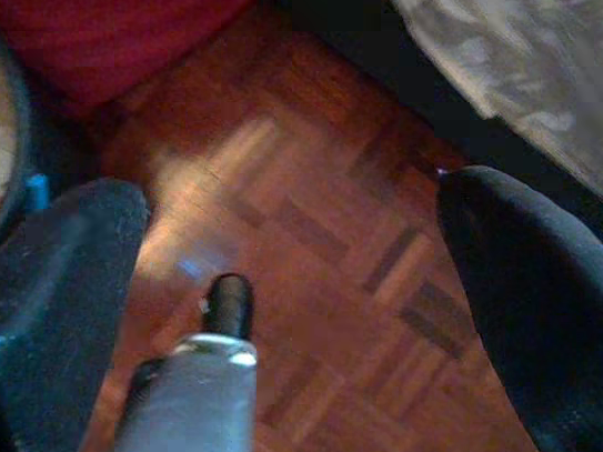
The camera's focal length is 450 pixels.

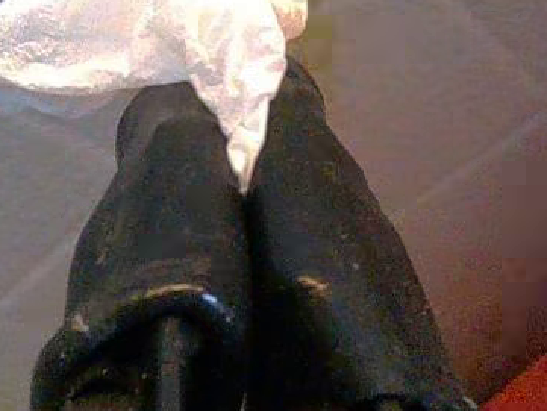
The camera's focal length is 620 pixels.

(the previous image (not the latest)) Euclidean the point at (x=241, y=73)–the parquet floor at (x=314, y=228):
245 mm
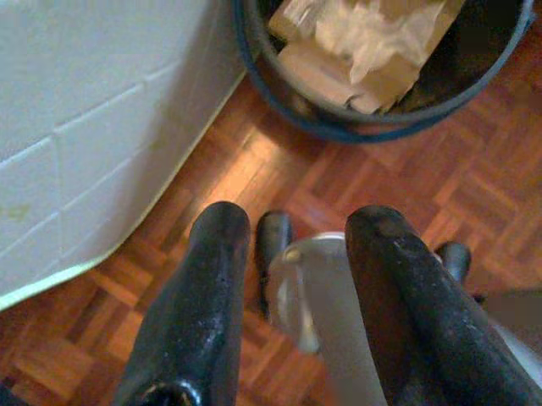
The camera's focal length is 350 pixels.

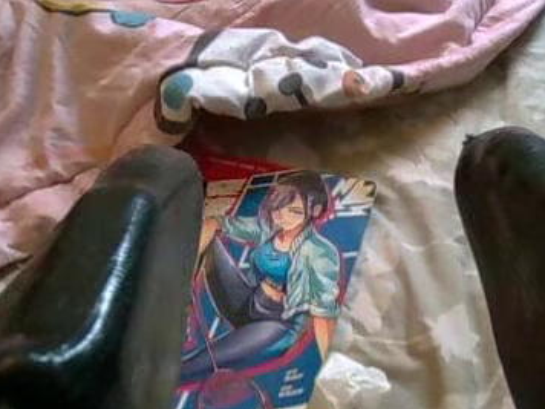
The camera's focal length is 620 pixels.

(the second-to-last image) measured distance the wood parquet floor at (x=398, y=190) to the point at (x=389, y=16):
299 mm
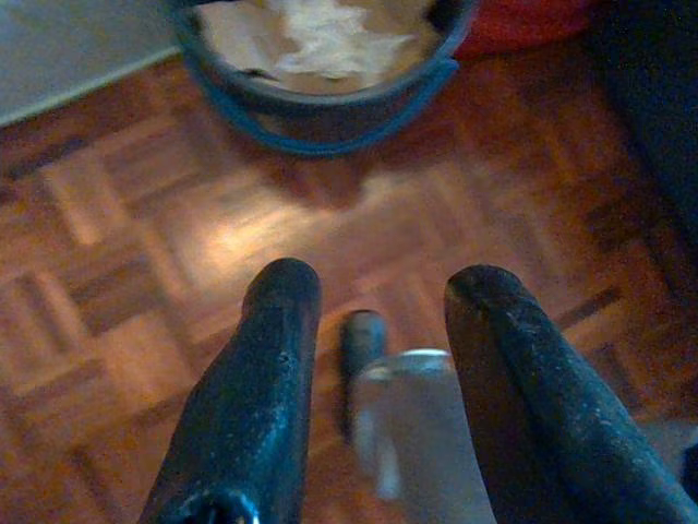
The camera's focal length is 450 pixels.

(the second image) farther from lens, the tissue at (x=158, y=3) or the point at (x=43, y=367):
the tissue at (x=158, y=3)
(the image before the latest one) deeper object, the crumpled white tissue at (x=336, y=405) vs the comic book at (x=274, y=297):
the comic book
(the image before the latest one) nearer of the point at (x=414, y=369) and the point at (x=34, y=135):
the point at (x=414, y=369)
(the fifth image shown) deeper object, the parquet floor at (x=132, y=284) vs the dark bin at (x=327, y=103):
the parquet floor
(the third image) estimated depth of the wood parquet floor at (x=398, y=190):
643 mm
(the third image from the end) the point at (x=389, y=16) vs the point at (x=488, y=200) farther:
the point at (x=488, y=200)
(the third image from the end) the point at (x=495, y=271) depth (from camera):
657 mm
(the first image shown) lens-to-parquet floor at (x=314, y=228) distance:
652 mm
